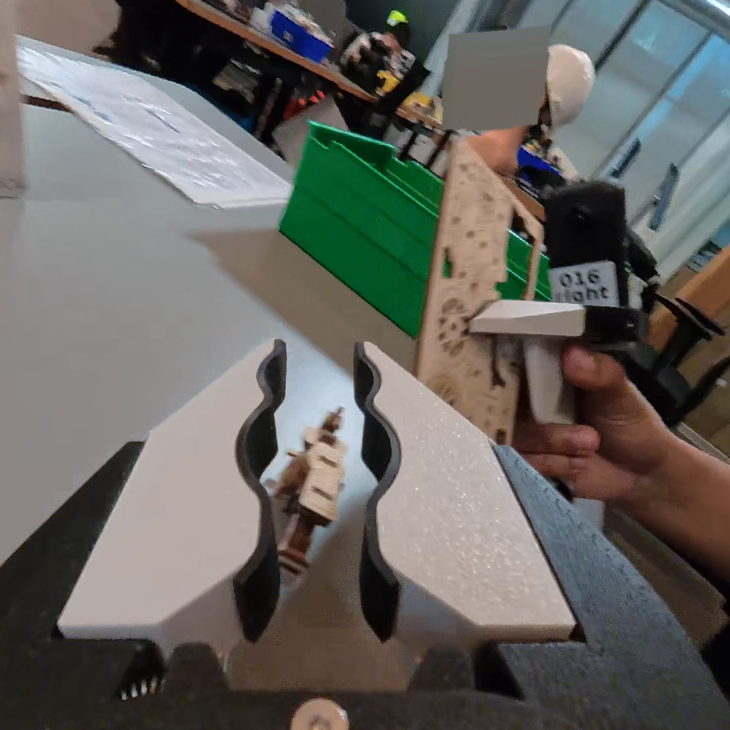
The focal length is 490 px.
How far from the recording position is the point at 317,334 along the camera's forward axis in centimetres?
38.2

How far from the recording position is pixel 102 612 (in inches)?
2.38

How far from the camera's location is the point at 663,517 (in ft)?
1.114

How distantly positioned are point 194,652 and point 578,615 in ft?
0.164

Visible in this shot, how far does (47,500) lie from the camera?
6.64 inches

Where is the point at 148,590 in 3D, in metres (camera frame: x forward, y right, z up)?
(0.064, -0.030, -0.031)

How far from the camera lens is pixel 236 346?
31.0 centimetres

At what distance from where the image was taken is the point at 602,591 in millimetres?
69

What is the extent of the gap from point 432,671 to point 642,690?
0.024 metres

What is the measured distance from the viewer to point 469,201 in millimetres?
220

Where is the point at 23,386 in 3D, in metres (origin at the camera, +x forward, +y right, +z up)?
(0.201, -0.149, -0.010)

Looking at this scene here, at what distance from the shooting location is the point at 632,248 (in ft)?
5.088

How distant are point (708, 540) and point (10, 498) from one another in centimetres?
40.8

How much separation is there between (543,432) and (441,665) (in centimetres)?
24.9

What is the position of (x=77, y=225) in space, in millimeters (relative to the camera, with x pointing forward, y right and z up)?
(317, -192, 91)

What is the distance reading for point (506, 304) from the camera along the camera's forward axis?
231mm
